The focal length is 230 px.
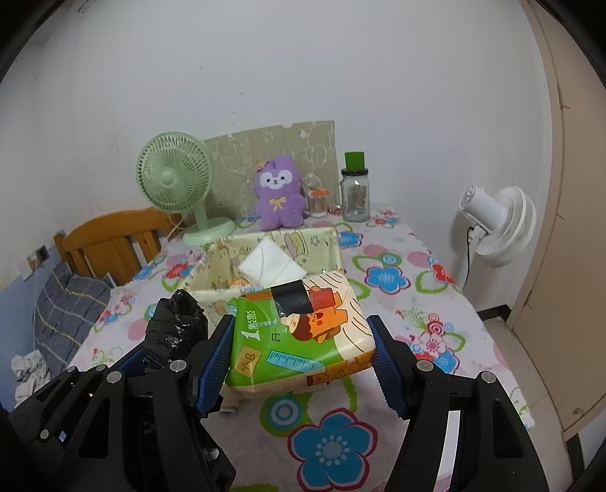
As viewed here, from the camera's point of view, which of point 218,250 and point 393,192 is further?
point 393,192

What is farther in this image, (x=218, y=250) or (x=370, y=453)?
(x=218, y=250)

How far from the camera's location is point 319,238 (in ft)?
1.184

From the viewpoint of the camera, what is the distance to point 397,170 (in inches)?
26.31

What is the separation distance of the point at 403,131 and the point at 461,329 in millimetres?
612

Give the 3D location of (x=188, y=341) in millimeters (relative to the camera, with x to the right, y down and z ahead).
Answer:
(-57, 42, 104)

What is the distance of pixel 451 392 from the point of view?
0.197 ft

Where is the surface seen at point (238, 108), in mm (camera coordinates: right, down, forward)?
(-189, -458, 581)

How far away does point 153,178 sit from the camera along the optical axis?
0.464 m

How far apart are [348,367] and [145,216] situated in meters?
0.883

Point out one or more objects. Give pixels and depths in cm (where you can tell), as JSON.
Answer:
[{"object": "glass jar", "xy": [355, 188]}, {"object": "colourful tissue pack", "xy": [303, 329], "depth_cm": 10.5}, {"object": "cotton-swab jar", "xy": [317, 201], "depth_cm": 64.7}, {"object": "box", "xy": [212, 261], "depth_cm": 33.5}, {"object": "wooden headboard", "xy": [114, 242], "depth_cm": 77.0}, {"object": "white tissue pack", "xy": [270, 267], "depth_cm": 34.2}]

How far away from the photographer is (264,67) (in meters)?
0.513

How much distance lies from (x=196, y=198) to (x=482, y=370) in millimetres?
655

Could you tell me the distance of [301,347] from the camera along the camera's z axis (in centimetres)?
9.8

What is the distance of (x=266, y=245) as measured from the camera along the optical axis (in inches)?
13.76

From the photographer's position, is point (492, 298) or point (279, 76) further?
point (492, 298)

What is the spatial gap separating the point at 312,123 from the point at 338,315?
661 millimetres

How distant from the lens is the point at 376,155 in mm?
650
